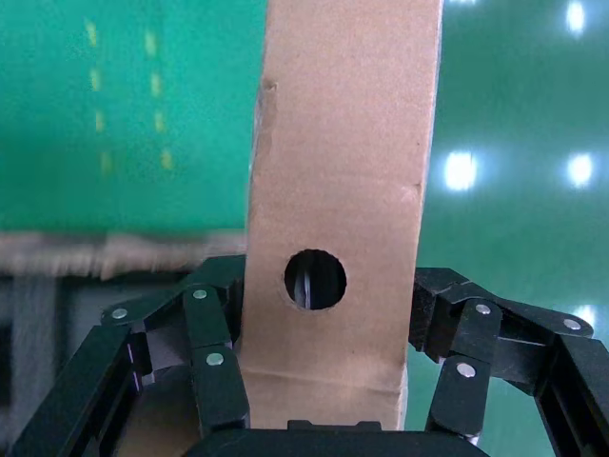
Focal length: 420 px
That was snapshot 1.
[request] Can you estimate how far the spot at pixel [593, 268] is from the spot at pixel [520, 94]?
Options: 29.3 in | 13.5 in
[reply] 13.5 in
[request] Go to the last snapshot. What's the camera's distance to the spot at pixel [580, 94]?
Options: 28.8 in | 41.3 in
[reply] 28.8 in
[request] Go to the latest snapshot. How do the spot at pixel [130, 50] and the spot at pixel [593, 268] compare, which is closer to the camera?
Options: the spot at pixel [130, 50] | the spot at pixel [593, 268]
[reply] the spot at pixel [130, 50]
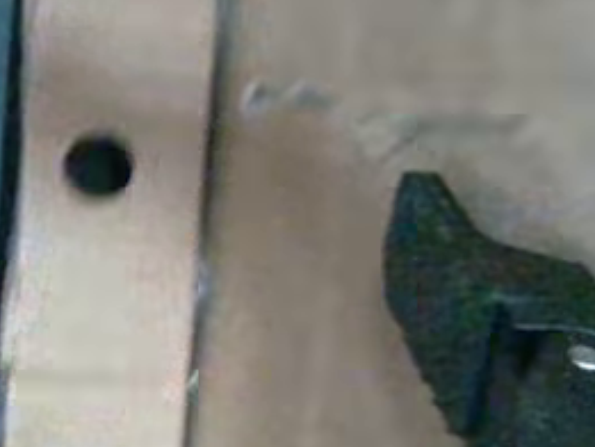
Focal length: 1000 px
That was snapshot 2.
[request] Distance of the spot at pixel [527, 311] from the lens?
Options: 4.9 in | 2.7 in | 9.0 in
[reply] 4.9 in
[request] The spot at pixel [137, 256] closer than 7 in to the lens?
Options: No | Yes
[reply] No
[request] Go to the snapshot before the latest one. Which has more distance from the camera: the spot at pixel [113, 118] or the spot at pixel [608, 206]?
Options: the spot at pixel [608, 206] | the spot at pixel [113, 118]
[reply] the spot at pixel [608, 206]
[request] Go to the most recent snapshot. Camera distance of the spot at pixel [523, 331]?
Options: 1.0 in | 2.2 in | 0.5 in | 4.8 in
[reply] 4.8 in
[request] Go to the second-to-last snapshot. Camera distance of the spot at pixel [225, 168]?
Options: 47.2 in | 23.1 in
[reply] 23.1 in
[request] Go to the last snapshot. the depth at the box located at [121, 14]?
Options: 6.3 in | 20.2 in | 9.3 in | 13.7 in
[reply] 9.3 in
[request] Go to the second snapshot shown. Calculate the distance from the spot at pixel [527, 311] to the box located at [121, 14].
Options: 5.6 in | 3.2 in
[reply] 5.6 in
